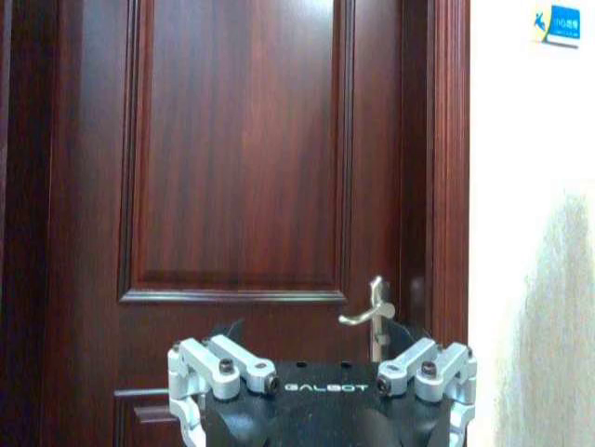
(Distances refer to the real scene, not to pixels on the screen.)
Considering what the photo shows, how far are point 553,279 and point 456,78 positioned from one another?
1.173 feet

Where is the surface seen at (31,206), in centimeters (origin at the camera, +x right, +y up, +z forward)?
(-44.2, 2.0, 49.3)

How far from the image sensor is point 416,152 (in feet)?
1.98

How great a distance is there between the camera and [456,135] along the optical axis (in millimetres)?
557

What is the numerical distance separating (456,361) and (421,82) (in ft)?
1.81

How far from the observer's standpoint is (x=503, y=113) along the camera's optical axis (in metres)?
0.60

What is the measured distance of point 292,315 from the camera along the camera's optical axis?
597 millimetres

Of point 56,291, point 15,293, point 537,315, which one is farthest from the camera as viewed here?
point 537,315

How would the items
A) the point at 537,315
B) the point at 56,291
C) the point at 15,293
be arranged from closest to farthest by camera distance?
the point at 15,293, the point at 56,291, the point at 537,315

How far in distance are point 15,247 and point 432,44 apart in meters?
0.75

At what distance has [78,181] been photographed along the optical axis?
0.55 m

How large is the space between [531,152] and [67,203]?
886 millimetres

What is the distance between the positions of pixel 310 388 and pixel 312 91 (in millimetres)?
568

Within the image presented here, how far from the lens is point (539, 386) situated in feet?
1.92

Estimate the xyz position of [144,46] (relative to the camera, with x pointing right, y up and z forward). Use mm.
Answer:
(-302, 254, 580)

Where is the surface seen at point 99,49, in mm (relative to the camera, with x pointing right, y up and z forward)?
(-379, 242, 565)

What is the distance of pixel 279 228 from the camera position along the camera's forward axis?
60.9 centimetres

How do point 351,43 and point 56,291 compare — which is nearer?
point 56,291

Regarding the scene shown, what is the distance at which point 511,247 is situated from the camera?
1.930 ft

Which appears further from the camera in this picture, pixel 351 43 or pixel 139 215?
pixel 351 43

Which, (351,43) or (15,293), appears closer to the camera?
(15,293)

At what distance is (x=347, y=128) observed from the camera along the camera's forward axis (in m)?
0.64

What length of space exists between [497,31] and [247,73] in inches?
19.85
